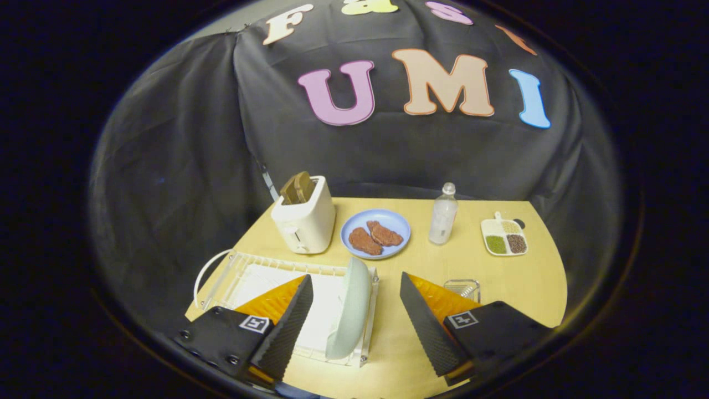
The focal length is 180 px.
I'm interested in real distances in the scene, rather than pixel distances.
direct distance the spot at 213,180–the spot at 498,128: 119cm.
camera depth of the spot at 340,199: 77cm.
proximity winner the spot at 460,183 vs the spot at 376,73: The spot at 376,73.
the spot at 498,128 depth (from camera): 46cm.
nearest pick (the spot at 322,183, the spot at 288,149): The spot at 322,183.
